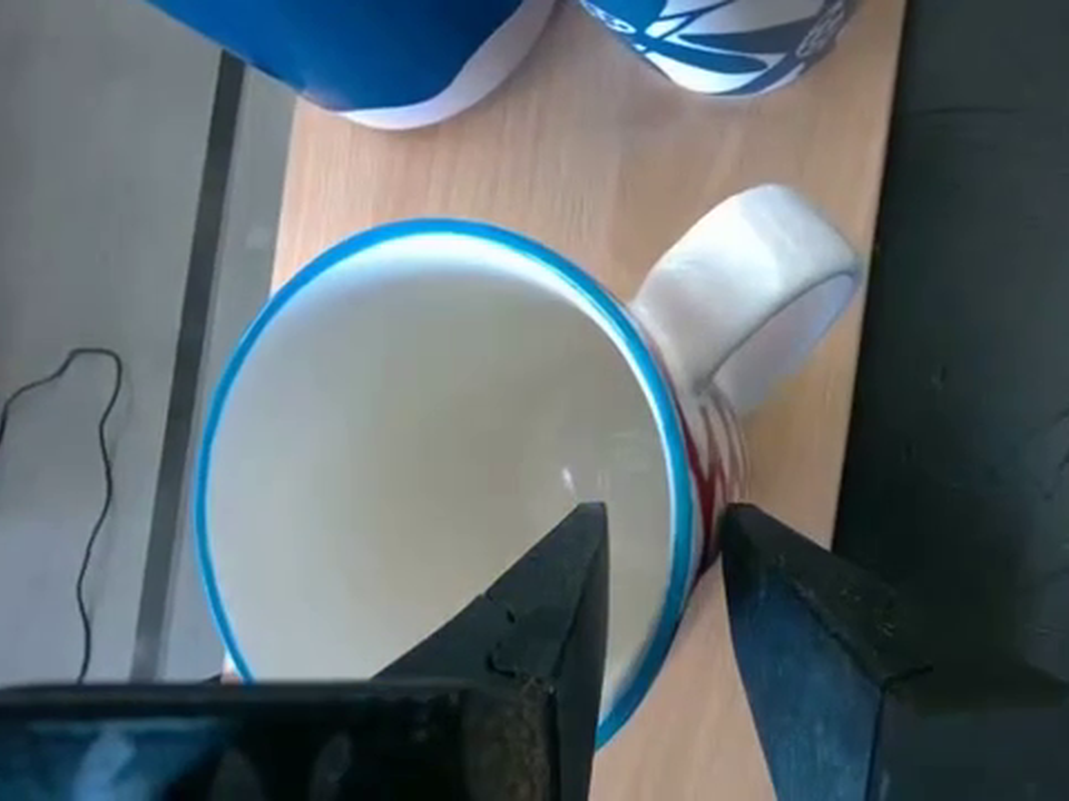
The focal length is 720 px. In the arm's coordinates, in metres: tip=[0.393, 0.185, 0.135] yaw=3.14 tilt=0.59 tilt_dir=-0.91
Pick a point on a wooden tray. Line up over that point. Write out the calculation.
Wooden tray: at (816, 423)
Going straight down, the gripper lands at: (790, 506)
Offset right in the picture: about 0.013 m
Offset up in the picture: about 0.022 m
Picture right, in the arm's axes = (cos(yaw), sin(yaw)) = (cos(3.14), sin(3.14)) = (-1.000, 0.002)
Picture up, in the arm's axes = (-sin(yaw), cos(yaw)) = (-0.002, -1.000)
Move = offset right * picture right + offset up * picture up = 0.013 * (-1.000, 0.002) + 0.022 * (-0.002, -1.000) = (-0.013, -0.022) m
Target = tip + move = (0.393, 0.185) + (-0.013, -0.022) = (0.380, 0.163) m
Length of the move = sqrt((-0.013)^2 + (-0.022)^2) = 0.026 m
Lined up to begin with (within 0.02 m)? 0.026 >= 0.02, so no
